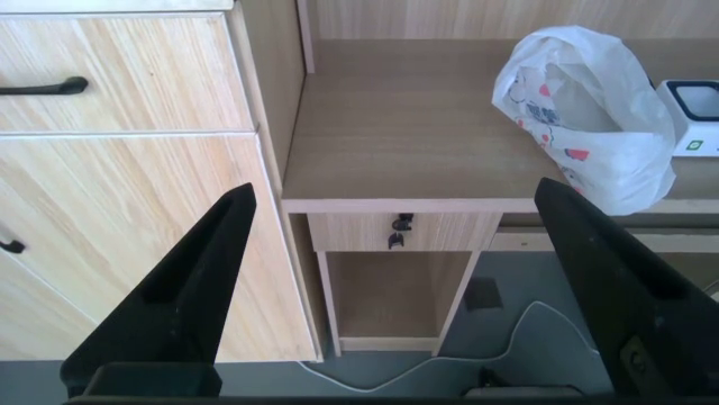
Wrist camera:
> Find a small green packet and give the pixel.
Not in this picture
> Which one is deeper in the image, the spot at column 205, row 113 or the cupboard located at column 124, row 169?
The cupboard located at column 124, row 169
